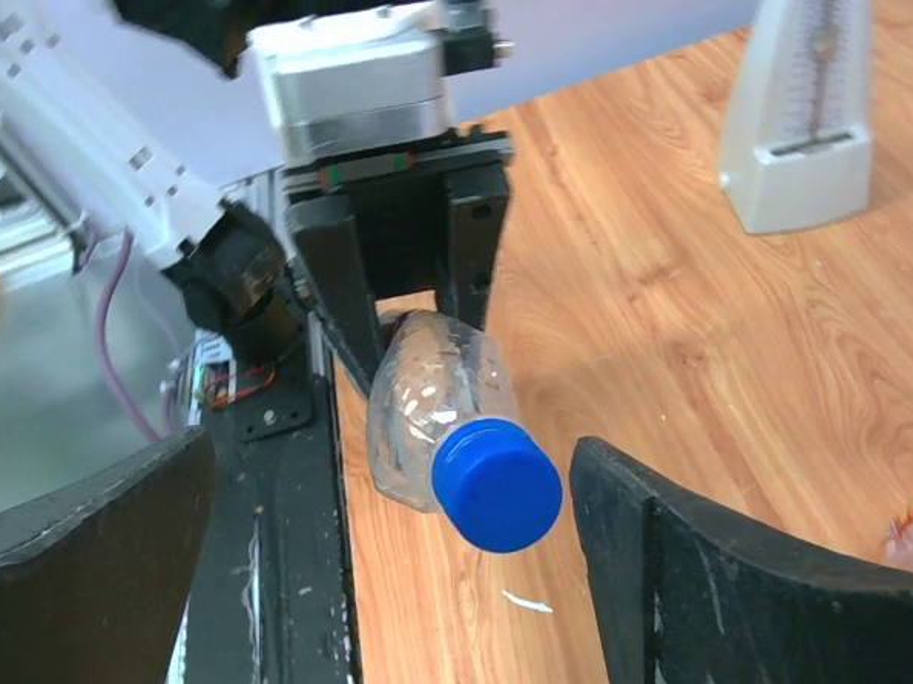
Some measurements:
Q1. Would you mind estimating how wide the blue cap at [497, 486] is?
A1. about 2.8cm

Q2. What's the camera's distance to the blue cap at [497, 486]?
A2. about 15.9cm

